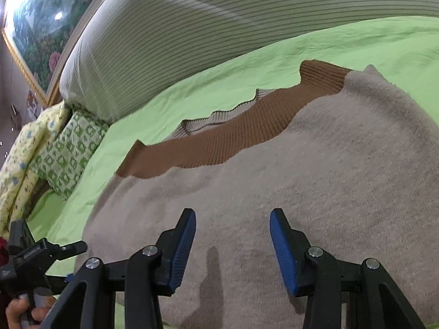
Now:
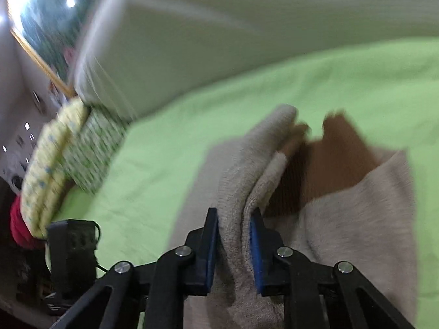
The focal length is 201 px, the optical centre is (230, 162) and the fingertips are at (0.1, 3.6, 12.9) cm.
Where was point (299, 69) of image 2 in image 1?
[278, 48]
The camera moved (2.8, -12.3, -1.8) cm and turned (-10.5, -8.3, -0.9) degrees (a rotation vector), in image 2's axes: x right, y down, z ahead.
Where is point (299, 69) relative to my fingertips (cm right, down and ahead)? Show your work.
In image 1: (278, 48)
Lens distortion: too large to triangulate
Depth by eye ≈ 28.6 cm
Right of the camera ≈ 10.9 cm
Down from the camera ≈ -14.9 cm
Offset = (right, down, depth) − fingertips = (10.9, -14.9, 28.6) − (0.1, 3.6, 12.9) = (10.8, -18.5, 15.7) cm
Between the fingers? no
